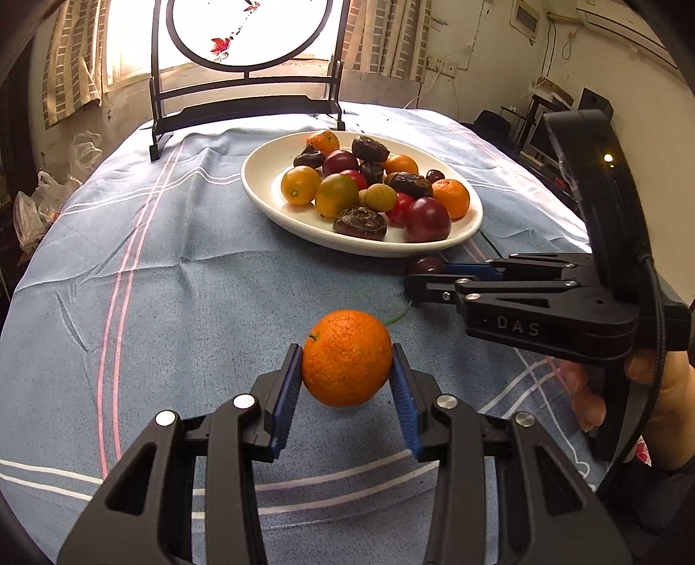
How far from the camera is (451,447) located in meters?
0.056

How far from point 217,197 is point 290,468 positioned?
0.256 metres

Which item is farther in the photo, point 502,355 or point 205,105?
point 205,105

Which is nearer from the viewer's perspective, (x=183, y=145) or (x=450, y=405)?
(x=450, y=405)

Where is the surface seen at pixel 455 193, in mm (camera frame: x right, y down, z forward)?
(113, -93, 242)

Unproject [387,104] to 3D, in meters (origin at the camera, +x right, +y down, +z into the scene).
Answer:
(0.208, -0.878, 1.074)

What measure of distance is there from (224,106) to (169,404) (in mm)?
489

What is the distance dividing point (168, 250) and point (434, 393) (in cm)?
22.1

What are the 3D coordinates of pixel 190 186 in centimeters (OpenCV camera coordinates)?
(-17.0, -10.9, 24.4)

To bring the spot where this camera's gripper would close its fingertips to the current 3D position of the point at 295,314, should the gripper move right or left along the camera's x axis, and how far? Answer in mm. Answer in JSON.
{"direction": "left", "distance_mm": 32}

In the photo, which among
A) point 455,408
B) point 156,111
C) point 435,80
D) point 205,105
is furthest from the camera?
point 435,80

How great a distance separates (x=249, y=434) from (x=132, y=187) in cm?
35.9

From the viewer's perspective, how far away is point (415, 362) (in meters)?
0.159

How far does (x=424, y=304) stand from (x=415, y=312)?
1.2 cm

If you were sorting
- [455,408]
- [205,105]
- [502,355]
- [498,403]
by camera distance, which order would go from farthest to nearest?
[205,105] → [502,355] → [498,403] → [455,408]

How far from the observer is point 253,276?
0.187 m

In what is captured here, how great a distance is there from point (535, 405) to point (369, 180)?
251 mm

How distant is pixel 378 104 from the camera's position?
1074mm

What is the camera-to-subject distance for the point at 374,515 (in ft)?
0.311

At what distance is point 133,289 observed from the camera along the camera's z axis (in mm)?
161

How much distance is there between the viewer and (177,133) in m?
0.413

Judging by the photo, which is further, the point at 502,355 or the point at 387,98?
the point at 387,98

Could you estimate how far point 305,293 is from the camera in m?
0.185

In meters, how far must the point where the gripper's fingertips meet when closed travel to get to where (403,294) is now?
0.083

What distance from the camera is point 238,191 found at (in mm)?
263

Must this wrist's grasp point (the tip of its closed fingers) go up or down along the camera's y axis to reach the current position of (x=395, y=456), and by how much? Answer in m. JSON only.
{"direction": "down", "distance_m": 0.056}

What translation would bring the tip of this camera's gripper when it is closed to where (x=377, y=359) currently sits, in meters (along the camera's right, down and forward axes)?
(0.013, -0.006, -0.029)
